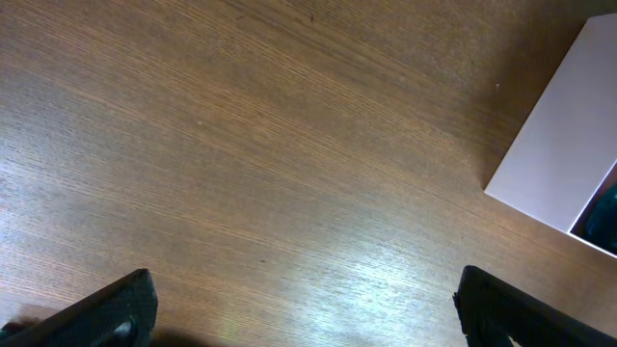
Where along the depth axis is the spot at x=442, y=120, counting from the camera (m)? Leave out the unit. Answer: 0.298
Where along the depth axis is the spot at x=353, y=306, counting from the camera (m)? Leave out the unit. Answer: 0.343
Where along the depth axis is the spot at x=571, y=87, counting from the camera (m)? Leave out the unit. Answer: 0.286
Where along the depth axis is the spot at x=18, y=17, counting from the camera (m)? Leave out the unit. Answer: 0.214
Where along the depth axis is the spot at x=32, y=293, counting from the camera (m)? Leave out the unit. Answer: 0.271
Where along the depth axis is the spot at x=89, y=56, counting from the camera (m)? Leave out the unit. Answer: 0.228
